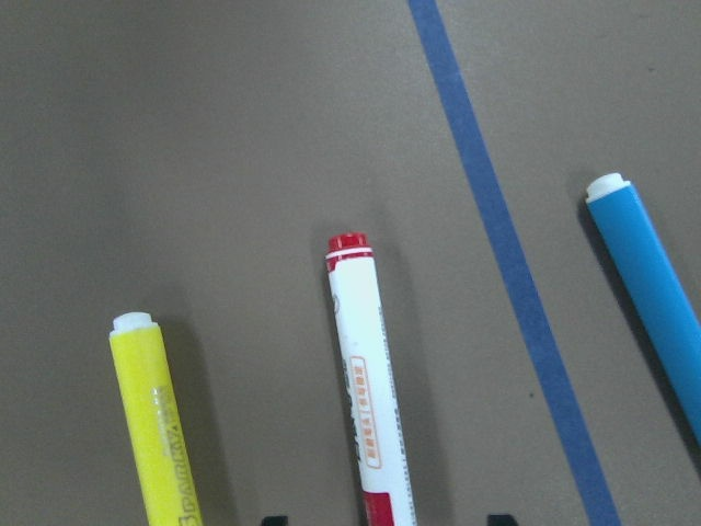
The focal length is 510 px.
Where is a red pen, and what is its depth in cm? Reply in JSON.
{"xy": [366, 406], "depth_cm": 15.7}
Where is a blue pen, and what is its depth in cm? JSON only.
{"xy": [652, 284], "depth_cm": 16.6}
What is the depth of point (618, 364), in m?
0.17
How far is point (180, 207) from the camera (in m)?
0.18
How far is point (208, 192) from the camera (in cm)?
18.0
